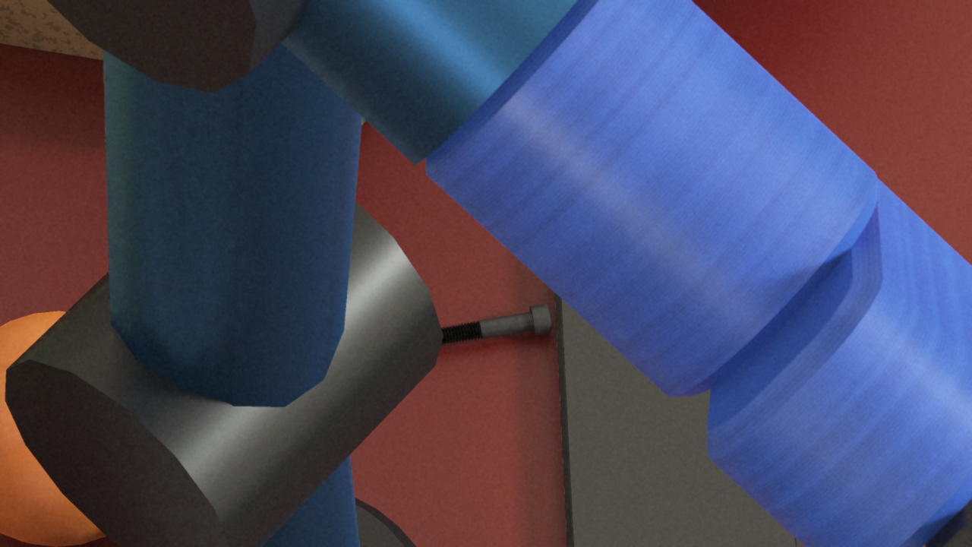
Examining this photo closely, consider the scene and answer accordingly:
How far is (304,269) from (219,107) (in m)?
0.076

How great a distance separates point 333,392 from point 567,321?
0.738 feet

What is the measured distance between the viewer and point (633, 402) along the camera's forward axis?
105.8 centimetres

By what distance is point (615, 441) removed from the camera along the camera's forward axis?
1050 mm

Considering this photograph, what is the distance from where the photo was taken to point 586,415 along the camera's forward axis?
1056 millimetres

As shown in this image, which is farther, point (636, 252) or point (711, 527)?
point (711, 527)

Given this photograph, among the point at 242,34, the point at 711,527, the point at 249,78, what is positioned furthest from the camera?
the point at 711,527

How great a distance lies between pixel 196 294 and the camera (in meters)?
0.802

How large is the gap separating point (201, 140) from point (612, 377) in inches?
13.25

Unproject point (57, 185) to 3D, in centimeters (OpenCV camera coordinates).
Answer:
(-13.8, -2.8, 112.5)

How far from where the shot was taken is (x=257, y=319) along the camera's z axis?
81.2 centimetres

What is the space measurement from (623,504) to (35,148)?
23.8 centimetres

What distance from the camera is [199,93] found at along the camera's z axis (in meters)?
0.733

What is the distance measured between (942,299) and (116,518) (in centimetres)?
30.3

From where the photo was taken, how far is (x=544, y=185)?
638 millimetres

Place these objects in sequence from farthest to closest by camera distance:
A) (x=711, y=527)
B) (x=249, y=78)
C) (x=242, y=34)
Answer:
(x=711, y=527) > (x=249, y=78) > (x=242, y=34)

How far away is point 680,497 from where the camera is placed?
103.7cm

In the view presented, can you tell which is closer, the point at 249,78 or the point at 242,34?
the point at 242,34

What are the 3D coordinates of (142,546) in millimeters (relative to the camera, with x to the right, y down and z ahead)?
(-87, 69, 889)

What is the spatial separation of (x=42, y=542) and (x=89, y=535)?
0.014 m

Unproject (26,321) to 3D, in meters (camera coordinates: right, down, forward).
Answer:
(-0.134, 0.014, 1.021)

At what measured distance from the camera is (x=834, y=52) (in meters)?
1.149
